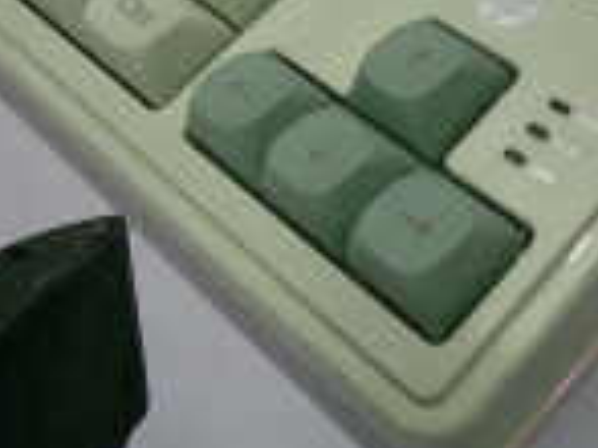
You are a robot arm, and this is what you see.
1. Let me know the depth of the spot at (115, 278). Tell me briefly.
Close to 9.0 centimeters.
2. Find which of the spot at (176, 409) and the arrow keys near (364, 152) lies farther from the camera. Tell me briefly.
Looks like the spot at (176, 409).
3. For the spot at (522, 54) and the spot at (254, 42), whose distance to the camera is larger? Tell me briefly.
That would be the spot at (254, 42).
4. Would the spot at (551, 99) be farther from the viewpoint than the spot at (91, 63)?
No.
